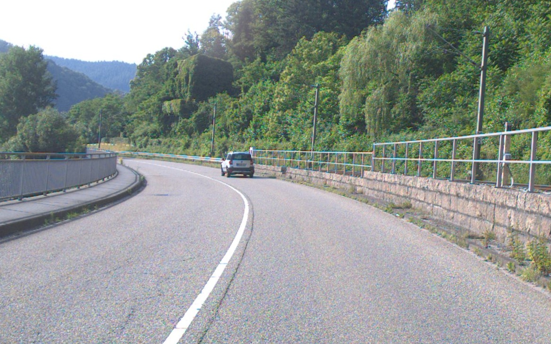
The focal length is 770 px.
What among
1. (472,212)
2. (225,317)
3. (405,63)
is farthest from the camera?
(405,63)

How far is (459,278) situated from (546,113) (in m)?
30.7

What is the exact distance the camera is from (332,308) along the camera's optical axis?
7.84 m

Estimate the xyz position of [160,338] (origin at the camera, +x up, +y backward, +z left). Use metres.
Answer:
(-1.32, -6.51, 0.95)

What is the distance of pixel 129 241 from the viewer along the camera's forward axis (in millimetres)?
14044

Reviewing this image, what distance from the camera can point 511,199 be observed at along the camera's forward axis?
43.8 feet

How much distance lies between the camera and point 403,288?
352 inches

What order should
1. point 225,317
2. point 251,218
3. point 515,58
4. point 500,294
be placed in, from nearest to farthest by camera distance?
point 225,317
point 500,294
point 251,218
point 515,58

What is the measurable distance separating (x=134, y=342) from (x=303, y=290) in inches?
114

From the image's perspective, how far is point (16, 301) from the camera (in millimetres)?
8207

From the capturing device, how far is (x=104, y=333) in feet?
22.0

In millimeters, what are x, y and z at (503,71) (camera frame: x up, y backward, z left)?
(6682, -52294, -15949)

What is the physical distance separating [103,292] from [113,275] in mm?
1260

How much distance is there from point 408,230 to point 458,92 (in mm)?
38909

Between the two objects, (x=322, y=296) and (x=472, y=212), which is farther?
(x=472, y=212)

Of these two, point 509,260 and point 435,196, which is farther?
point 435,196

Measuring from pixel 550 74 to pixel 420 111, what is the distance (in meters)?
19.2

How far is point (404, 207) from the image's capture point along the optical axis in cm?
2232

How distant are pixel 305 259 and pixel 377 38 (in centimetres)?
5320

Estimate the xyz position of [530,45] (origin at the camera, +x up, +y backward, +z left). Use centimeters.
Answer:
(773, -4756, -1624)

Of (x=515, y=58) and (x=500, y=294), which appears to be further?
(x=515, y=58)

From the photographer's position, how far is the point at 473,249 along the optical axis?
12.9 metres

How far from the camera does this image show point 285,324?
23.2ft
